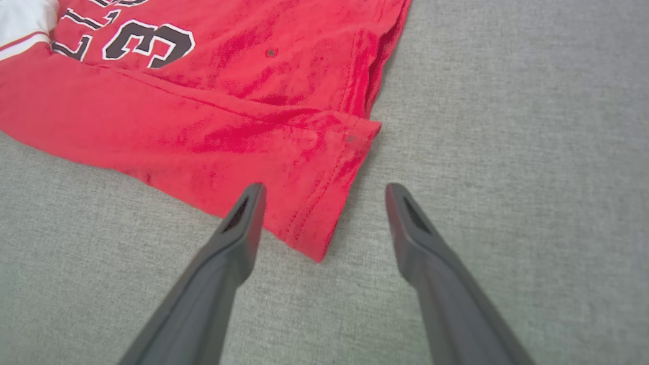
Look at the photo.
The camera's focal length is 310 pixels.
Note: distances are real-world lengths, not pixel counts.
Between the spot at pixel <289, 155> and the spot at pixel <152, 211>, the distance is 3.6 in.
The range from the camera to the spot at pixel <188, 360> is 2.3 in.
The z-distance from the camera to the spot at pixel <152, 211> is 7.1 in.
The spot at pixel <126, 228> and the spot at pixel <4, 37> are 9.4 in apart.
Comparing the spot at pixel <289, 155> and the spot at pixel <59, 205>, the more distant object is the spot at pixel <59, 205>.
